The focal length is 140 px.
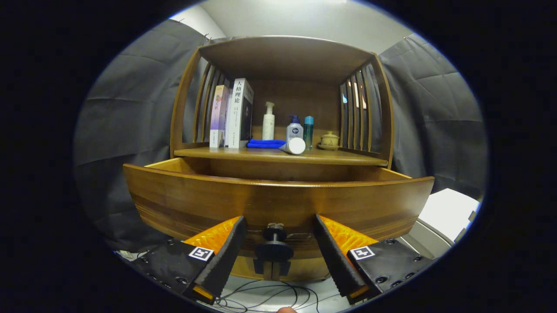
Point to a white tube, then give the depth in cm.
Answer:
(294, 146), 29.1 cm

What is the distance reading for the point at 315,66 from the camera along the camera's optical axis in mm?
410

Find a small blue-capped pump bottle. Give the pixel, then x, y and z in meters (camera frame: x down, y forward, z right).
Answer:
(294, 128), at (-0.137, 0.494, 0.044)

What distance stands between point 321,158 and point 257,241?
21.0cm

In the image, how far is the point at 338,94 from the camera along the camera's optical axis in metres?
0.577

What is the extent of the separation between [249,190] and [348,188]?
0.341 ft

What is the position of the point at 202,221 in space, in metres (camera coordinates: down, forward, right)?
(0.087, 0.146, -0.102)

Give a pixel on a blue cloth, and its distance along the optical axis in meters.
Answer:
(266, 143), 0.454 meters

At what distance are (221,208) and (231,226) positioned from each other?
34mm

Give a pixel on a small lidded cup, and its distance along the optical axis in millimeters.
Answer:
[329, 140], 509 millimeters

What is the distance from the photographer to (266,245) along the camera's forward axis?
0.358ft

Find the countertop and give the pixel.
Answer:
(278, 155)

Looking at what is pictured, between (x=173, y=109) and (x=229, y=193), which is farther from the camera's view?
(x=173, y=109)

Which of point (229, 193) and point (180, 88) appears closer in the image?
point (229, 193)

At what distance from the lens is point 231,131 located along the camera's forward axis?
0.406 metres

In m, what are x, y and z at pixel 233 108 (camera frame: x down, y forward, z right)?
(-0.192, 0.392, -0.151)

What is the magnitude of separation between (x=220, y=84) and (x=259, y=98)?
7.63 inches

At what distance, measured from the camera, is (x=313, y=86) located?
57.3 cm

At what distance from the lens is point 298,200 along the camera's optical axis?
0.141 meters

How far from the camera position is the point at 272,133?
20.15 inches

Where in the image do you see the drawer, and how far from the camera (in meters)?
[278,204], 0.142 meters

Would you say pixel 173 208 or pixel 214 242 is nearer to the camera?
pixel 214 242

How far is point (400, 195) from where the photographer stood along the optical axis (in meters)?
0.145
